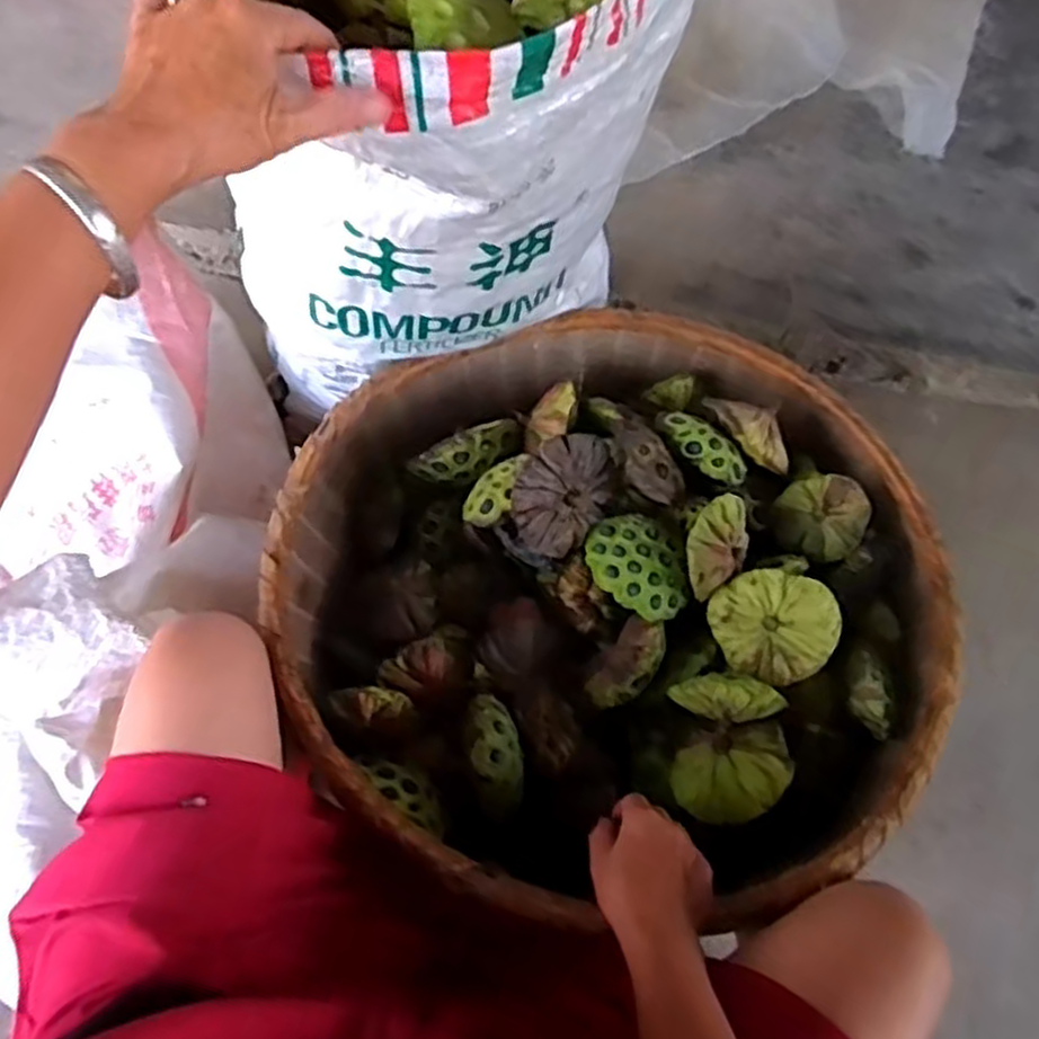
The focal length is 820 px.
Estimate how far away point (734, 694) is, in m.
0.710
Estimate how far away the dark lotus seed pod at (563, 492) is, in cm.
75.5
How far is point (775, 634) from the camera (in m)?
0.713
